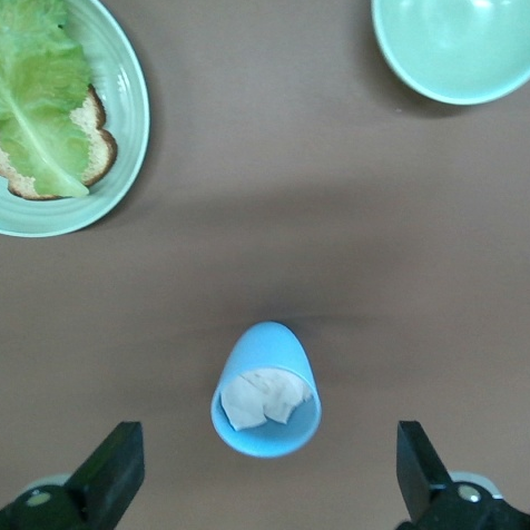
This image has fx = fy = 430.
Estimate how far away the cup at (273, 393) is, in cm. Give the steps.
Actual span ≈ 7.9 cm
Opposite edges: (223, 373), (321, 412)
Apparent span = √((321 - 223)² + (412 - 373)²) = 105 px
Depth = focal length × actual span / apparent span = 430 × 7.9 / 105 = 32.4 cm
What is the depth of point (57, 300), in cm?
38.6
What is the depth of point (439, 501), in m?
0.102
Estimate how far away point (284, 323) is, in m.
0.404
